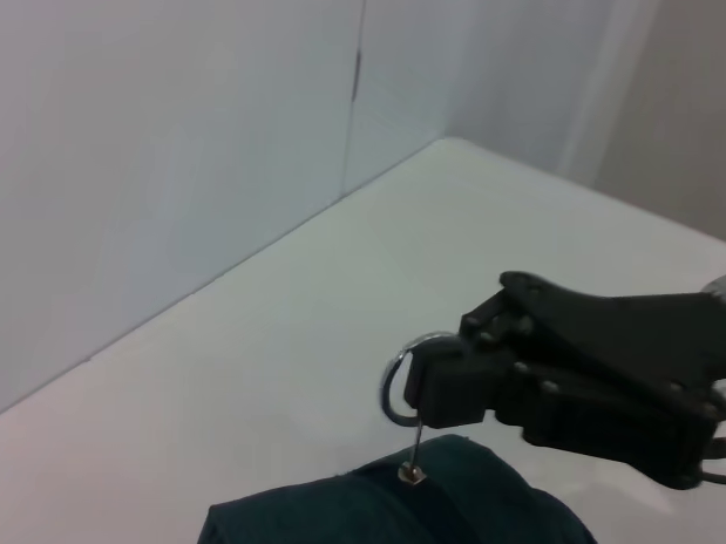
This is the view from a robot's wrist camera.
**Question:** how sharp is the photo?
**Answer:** it's a bit soft overall, and the background looks blurry.

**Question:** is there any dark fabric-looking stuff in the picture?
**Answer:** yes, there's a dark teal, cloth-like item at the bottom.

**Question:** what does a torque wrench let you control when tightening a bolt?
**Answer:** how much twisting force is applied

**Question:** does the white wall seen at (167, 148) sit further than 100 cm away from the lens
**Answer:** no

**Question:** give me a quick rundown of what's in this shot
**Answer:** a black mechanical device reaches in from the right over a pale surface, with a metallic ring at its tip. below it is a dark teal, cloth-like item with a small shiny bit on top. plain pale panels or walls fill the background.

